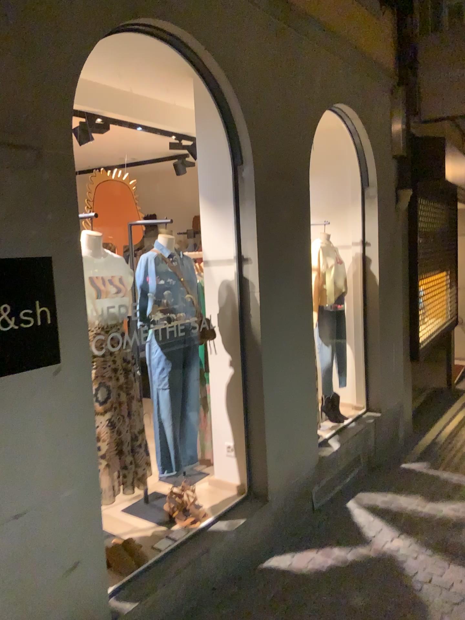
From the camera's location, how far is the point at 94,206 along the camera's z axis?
2.67 metres

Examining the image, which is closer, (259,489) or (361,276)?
(259,489)

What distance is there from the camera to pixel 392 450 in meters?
4.85

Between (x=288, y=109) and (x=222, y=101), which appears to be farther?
(x=288, y=109)

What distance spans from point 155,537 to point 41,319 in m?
1.50

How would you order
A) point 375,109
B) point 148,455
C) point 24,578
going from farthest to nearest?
point 375,109
point 148,455
point 24,578

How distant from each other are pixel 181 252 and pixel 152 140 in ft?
4.20

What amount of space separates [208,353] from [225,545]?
109 centimetres

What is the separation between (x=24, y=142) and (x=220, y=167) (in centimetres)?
148

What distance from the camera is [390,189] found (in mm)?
4793

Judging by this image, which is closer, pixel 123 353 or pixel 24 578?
pixel 24 578

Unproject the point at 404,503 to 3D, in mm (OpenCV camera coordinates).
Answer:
(1255, 1455, 3744)

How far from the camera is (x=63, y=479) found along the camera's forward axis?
6.46 ft

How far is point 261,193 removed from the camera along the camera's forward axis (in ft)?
10.2

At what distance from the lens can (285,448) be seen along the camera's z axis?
10.8ft

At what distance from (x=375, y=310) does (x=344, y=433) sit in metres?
1.23

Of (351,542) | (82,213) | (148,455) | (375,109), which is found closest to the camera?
(82,213)

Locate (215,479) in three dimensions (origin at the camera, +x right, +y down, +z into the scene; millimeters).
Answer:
(-106, 1176, 3443)

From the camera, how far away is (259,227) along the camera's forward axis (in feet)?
10.2

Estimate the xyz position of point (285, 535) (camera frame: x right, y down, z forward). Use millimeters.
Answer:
(345, 1474, 3279)

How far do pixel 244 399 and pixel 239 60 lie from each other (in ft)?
6.49

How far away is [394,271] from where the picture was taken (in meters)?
4.80

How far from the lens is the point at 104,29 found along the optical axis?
212 centimetres
